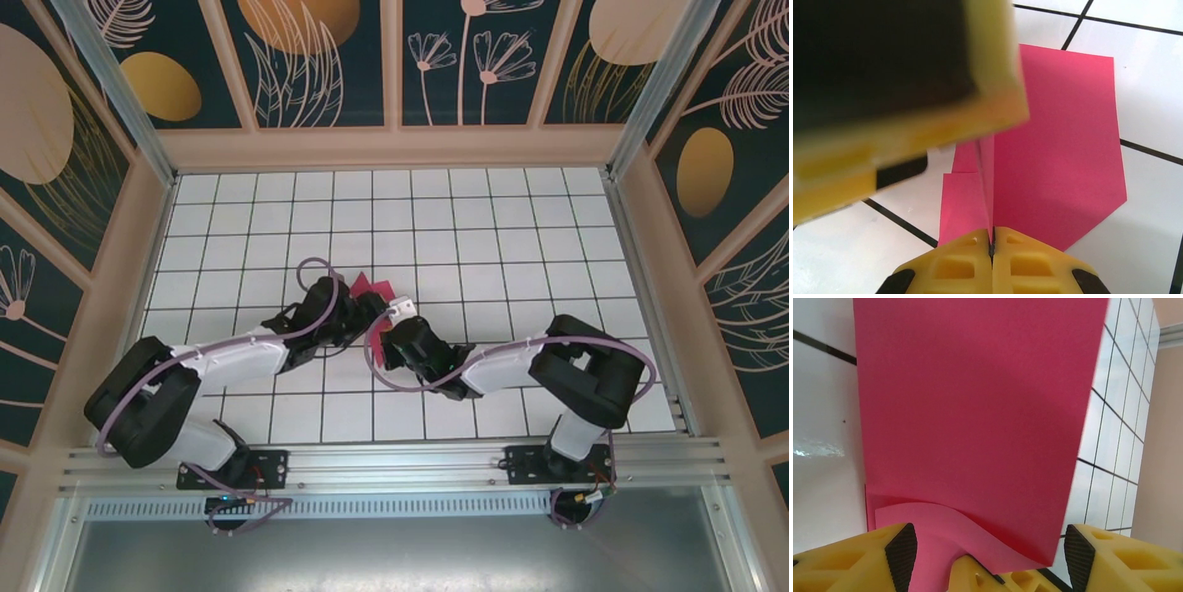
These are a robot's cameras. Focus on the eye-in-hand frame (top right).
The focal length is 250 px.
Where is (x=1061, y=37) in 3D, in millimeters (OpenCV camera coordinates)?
(57, -84, 196)

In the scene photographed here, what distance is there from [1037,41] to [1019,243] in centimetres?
16.8

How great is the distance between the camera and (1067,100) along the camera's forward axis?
16.7cm

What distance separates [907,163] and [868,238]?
71mm

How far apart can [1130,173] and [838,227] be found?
0.572ft

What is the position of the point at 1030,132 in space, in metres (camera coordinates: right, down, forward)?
(0.027, -0.009, 0.160)

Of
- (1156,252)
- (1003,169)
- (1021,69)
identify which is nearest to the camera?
(1156,252)

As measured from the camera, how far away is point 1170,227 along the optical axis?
0.400 ft

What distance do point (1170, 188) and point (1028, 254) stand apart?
103 millimetres

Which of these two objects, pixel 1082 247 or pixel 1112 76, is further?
pixel 1112 76

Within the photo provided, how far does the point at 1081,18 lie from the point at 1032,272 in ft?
0.659

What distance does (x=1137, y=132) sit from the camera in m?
0.148

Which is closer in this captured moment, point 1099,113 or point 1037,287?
point 1037,287

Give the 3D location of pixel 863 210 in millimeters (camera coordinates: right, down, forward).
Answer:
(-78, 39, 155)

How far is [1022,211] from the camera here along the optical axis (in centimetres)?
13.9

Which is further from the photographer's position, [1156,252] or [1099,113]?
[1099,113]

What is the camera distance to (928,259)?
0.068m

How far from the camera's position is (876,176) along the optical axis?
0.304 ft

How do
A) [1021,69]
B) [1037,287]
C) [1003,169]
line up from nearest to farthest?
[1037,287]
[1003,169]
[1021,69]

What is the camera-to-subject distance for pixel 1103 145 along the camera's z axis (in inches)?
5.84

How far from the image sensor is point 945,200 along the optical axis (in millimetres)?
149

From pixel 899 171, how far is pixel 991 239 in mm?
48

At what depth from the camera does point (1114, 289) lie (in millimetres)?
114
